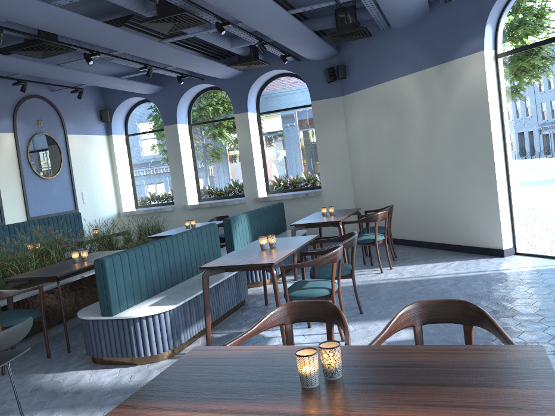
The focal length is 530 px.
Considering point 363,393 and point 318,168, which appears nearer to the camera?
point 363,393

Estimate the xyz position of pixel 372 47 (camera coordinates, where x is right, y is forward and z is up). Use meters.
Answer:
(1.57, 8.71, 2.65)

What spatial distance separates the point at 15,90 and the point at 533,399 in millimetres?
9594

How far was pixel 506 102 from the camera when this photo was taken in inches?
267

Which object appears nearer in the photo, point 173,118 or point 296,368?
point 296,368

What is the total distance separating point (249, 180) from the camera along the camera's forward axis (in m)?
10.5

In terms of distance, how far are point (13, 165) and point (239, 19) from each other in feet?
16.2

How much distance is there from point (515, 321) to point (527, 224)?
2.73 meters

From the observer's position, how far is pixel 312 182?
10590mm

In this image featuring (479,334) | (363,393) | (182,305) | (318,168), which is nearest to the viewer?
(363,393)

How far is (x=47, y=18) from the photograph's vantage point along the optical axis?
18.2ft

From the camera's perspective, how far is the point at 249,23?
22.2 feet

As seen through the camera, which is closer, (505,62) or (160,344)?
(160,344)

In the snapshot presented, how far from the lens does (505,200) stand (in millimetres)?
6931

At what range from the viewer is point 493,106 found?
682 centimetres

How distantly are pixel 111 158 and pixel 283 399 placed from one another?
34.5ft

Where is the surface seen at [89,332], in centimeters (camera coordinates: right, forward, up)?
(-165, 462, -109)

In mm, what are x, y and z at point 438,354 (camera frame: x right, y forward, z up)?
(601, 1985, -549)

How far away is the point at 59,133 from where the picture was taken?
395 inches

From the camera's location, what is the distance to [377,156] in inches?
355

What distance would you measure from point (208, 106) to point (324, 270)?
22.5 feet

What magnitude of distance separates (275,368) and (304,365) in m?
0.27

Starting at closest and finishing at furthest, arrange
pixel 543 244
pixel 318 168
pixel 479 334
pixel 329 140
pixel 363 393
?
pixel 363 393
pixel 479 334
pixel 543 244
pixel 329 140
pixel 318 168
